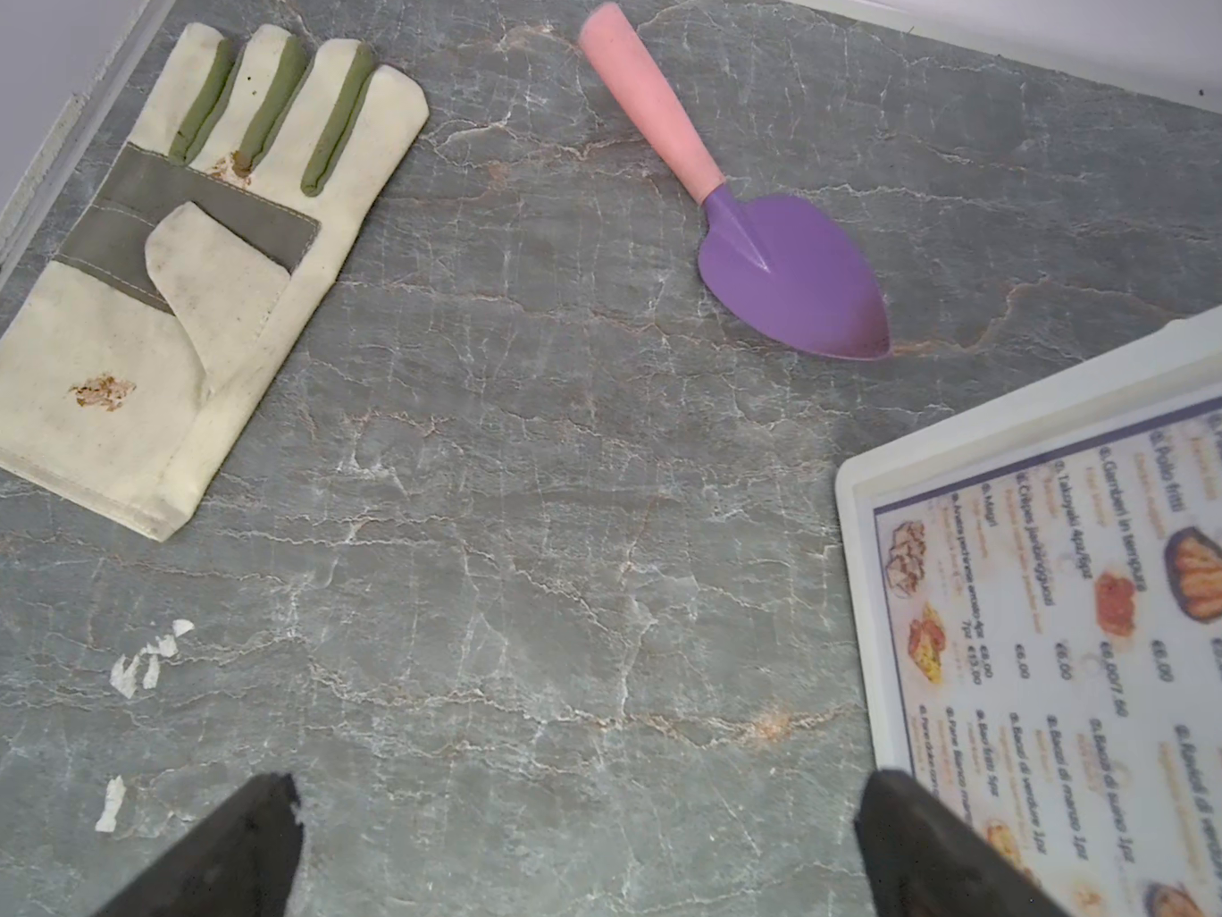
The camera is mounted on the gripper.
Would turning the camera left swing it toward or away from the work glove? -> toward
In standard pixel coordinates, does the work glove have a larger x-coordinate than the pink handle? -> no
